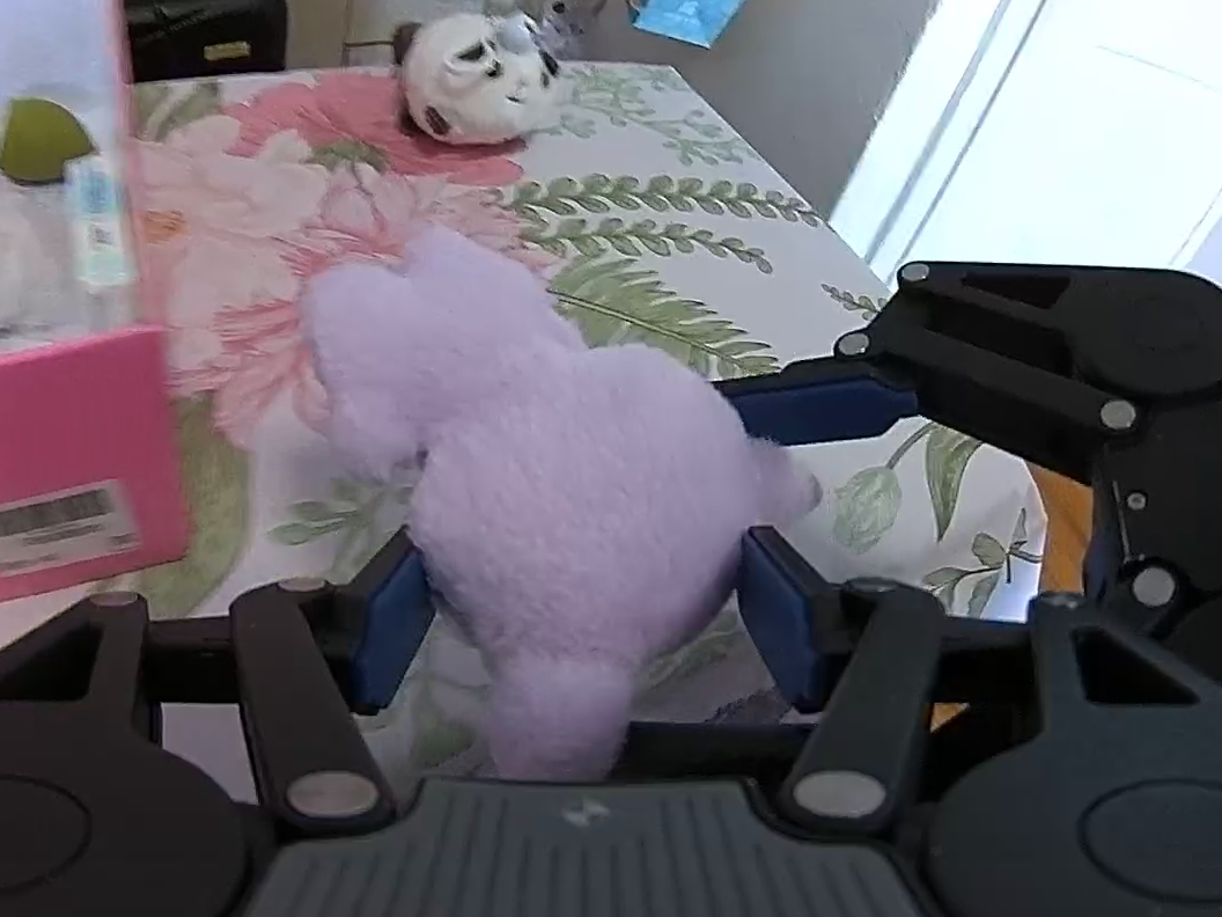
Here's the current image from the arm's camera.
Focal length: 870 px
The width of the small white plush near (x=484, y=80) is 3.3 inches.
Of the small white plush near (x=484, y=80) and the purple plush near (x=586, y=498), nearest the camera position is the purple plush.
